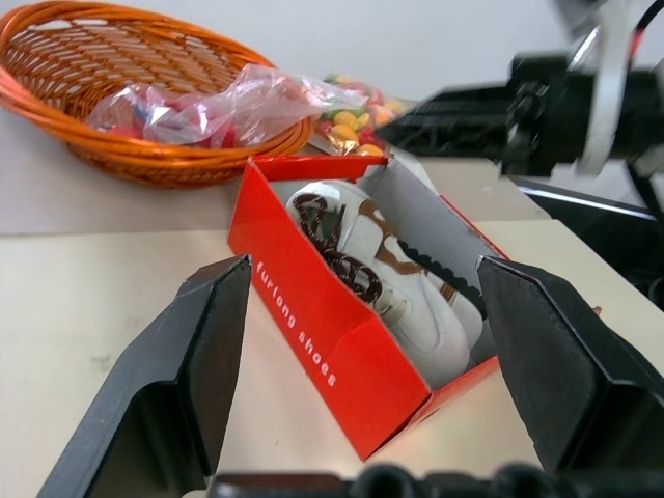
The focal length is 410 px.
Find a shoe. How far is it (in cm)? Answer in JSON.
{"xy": [339, 218], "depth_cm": 25.5}
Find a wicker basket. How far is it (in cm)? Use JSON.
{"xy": [70, 54], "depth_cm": 36.6}
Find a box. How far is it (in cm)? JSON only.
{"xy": [375, 393], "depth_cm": 21.3}
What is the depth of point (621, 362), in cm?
6.2
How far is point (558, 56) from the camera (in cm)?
20.2
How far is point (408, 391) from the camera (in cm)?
19.6
